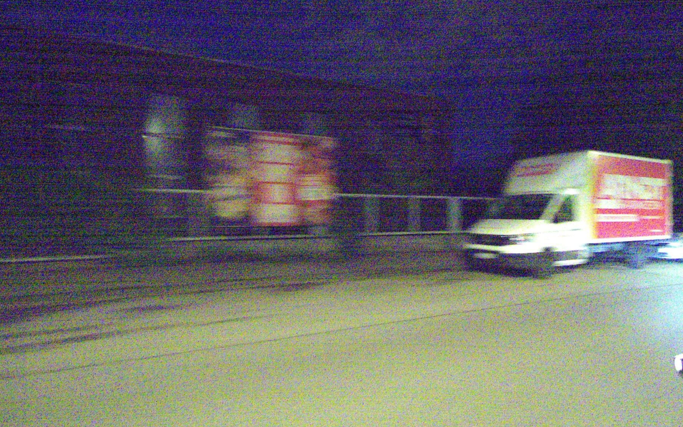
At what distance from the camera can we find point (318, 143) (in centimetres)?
1085

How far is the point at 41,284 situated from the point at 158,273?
1896mm

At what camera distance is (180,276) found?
7.35m

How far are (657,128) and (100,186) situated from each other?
18.3m

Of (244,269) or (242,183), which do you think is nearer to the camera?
(244,269)

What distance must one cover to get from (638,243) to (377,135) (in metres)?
12.0

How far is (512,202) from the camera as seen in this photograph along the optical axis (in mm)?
11149

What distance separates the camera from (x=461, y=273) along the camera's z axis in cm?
916

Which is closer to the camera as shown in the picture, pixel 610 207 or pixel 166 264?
pixel 166 264

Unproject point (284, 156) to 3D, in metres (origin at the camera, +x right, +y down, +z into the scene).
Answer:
(-1.63, -1.58, 10.45)

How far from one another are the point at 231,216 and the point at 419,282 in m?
5.27

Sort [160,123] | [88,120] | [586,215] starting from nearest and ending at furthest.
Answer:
[586,215]
[88,120]
[160,123]

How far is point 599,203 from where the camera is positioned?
9970 mm

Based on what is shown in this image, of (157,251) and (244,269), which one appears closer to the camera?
(244,269)

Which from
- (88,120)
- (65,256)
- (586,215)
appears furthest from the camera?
(88,120)

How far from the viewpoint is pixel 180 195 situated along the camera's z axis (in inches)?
599

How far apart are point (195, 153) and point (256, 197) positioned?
268 inches

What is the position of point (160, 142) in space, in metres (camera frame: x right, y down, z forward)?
(-7.46, -2.78, 14.89)

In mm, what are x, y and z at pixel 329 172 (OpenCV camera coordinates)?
(-364, -1216, 11046)

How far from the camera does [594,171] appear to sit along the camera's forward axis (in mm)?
9765

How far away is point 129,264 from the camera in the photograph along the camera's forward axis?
8.33 metres

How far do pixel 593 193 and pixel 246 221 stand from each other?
946 cm

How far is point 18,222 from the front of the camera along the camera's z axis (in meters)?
7.62
